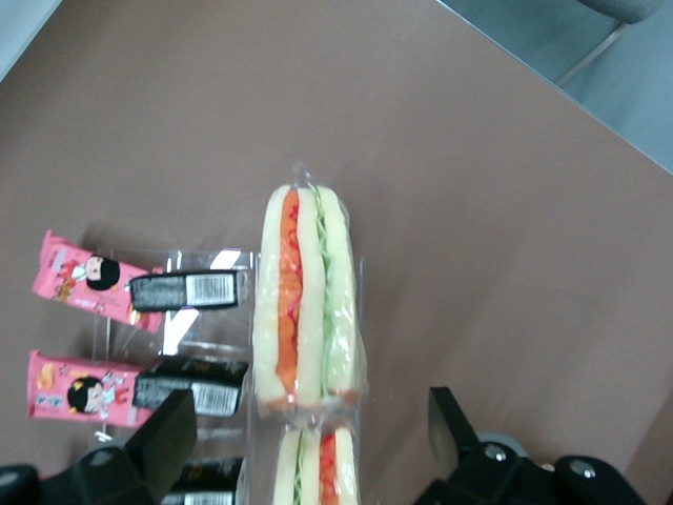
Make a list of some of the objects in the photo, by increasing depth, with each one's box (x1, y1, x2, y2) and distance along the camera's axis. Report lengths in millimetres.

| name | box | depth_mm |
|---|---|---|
| wrapped sandwich | [252, 183, 366, 410] | 201 |
| wrapped sandwich | [272, 427, 359, 505] | 260 |
| black snack package | [132, 356, 248, 417] | 284 |
| black snack package | [129, 270, 239, 312] | 285 |
| black snack package | [162, 459, 245, 505] | 291 |
| pink snack package | [27, 350, 152, 428] | 346 |
| pink snack package | [32, 230, 162, 332] | 349 |
| clear plastic tray | [93, 249, 365, 505] | 419 |

